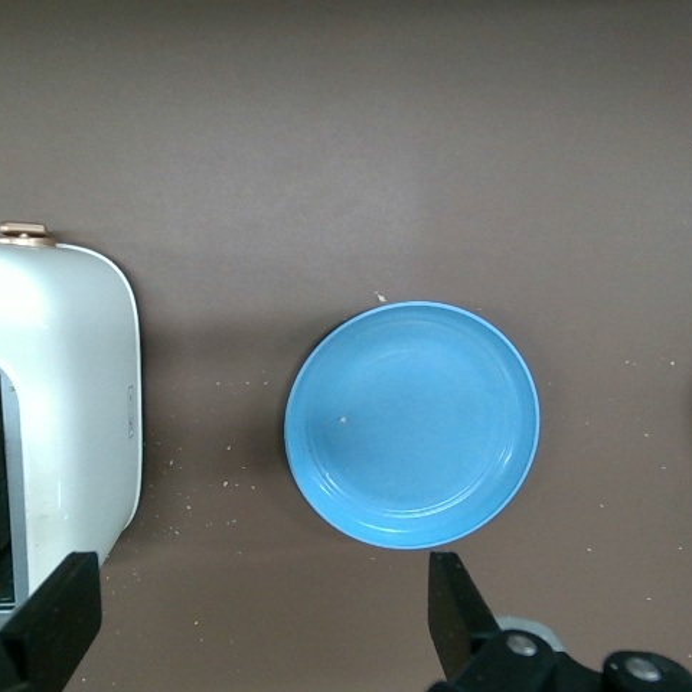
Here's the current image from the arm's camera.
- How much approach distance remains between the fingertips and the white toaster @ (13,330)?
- 10.8 centimeters.
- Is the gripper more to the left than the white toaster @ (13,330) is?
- No.
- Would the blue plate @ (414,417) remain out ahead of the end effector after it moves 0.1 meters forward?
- Yes.
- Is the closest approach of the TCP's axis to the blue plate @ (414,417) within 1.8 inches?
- No.
